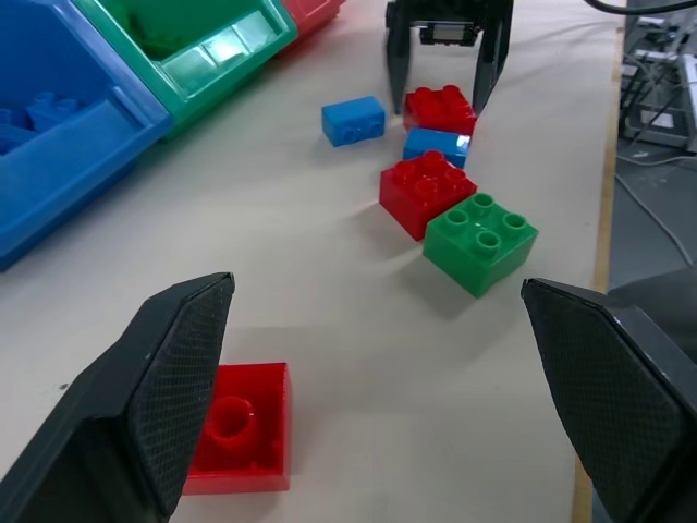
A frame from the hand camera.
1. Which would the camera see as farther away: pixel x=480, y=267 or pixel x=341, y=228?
Pixel x=341, y=228.
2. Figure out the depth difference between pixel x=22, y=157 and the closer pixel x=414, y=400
Roughly 24 mm.
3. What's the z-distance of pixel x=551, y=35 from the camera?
Roughly 329 mm.
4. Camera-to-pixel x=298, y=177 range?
Roughly 228 mm.
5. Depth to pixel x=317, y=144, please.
Roughly 247 mm.
